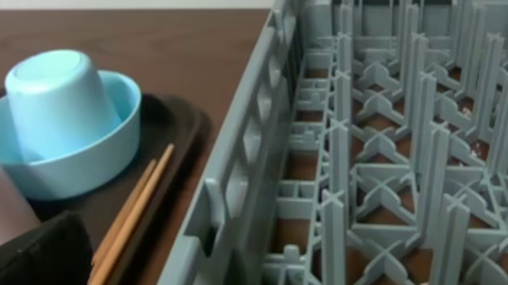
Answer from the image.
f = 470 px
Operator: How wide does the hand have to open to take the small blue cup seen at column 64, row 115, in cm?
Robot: 6 cm
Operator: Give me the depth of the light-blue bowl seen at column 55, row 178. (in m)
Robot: 0.32 m
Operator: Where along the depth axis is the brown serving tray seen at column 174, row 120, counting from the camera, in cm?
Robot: 40 cm
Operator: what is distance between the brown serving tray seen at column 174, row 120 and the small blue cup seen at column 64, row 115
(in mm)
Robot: 101 mm
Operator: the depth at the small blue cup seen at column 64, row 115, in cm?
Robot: 31 cm
